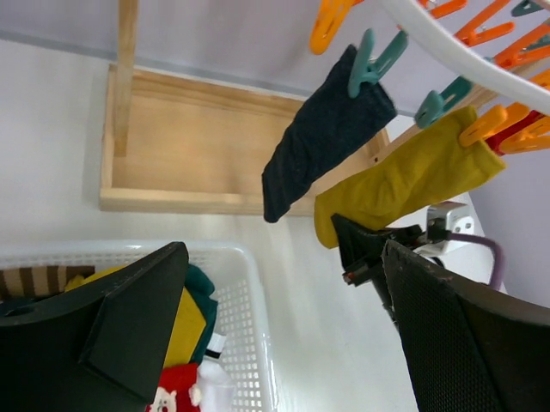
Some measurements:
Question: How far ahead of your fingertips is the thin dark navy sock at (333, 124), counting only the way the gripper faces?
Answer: 16.0 centimeters.

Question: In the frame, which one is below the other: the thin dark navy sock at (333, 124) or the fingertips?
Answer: The fingertips.

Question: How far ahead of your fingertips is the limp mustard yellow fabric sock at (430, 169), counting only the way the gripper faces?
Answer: 16.3 centimeters.

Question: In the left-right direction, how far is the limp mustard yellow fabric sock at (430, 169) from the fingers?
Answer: Right: 14.9 centimeters.

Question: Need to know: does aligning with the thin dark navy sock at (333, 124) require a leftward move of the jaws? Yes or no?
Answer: No.

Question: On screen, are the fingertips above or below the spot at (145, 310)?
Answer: Above.

